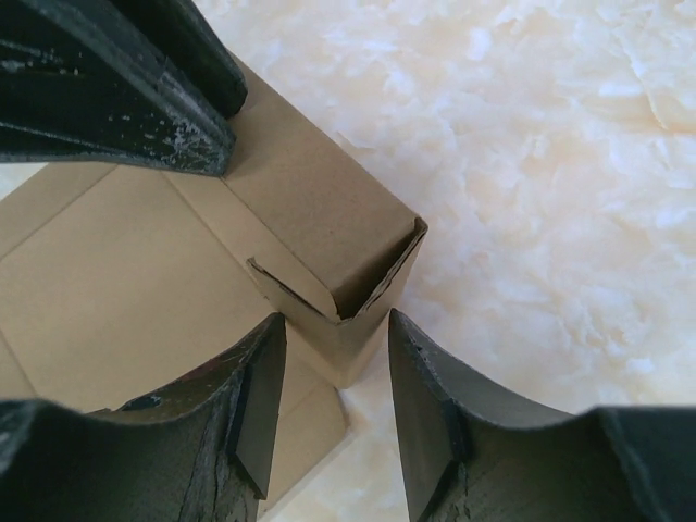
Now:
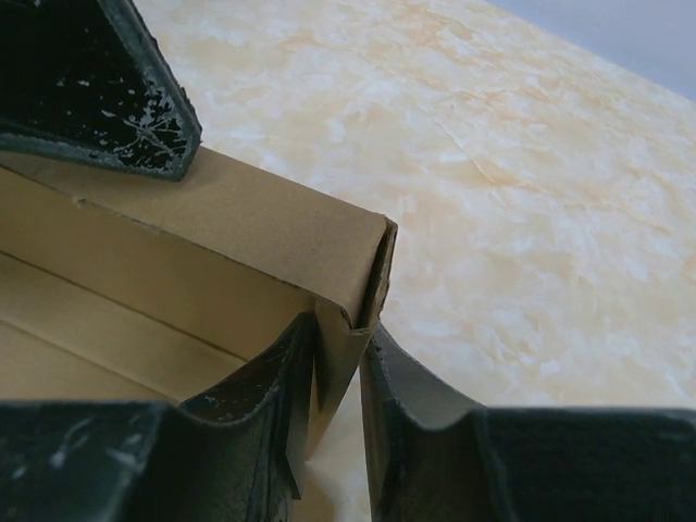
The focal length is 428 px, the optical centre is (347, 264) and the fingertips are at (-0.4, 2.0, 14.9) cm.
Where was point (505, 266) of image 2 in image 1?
[633, 239]
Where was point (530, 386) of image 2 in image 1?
[605, 377]
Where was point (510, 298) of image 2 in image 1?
[623, 278]
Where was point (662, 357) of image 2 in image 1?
out of view
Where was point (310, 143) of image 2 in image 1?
[445, 59]
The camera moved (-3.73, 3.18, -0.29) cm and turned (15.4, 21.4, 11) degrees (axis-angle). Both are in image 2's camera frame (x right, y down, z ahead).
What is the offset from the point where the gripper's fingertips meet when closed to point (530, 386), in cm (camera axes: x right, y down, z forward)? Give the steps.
Match in image 1: (605, 377)
Lens distortion: small
With the camera's turn undone = (605, 377) rotated by (-15.4, -21.4, -11) degrees = (459, 449)
Shift in x = 459 - 530 = -71 px
Pixels from centre = 459 - 347 = 112 px
Depth = (focal length * move right - pixels from centre * move ahead) / shift = (428 * (-3.73) - 112 * (-0.29)) / (-71) = (-1596.44 - (-32.48)) / (-71) = -1563.96 / (-71) = 22.0 cm
Right of the camera = (x - centre x) * depth / focal length = (530 - 347) * 22.0 / 428 = 9.4 cm
Down from the camera = (y - centre y) * depth / focal length = (386 - 264) * 22.0 / 428 = 6.3 cm
Offset = (right, down, depth) - fingertips = (9.4, 6.3, 22.0) - (-0.4, 2.0, 14.9) = (9.8, 4.3, 7.1) cm
Would the fingertips close on that exact spot? no
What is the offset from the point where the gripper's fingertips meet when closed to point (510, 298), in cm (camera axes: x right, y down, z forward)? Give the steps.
Match in image 1: (623, 278)
Lens distortion: small
With the camera's turn undone = (623, 278) rotated by (-15.4, -21.4, -11) degrees = (446, 353)
Shift in x = 446 - 510 = -64 px
Pixels from centre = 446 - 347 = 99 px
Depth = (focal length * move right - pixels from centre * move ahead) / shift = (428 * (-3.73) - 99 * (-0.29)) / (-64) = (-1596.44 - (-28.71)) / (-64) = -1567.73 / (-64) = 24.5 cm
Right of the camera = (x - centre x) * depth / focal length = (510 - 347) * 24.5 / 428 = 9.3 cm
Down from the camera = (y - centre y) * depth / focal length = (298 - 264) * 24.5 / 428 = 1.9 cm
Offset = (right, down, depth) - fingertips = (9.3, 1.9, 24.5) - (-0.4, 2.0, 14.9) = (9.7, -0.1, 9.6) cm
Would the fingertips close on that exact spot? no
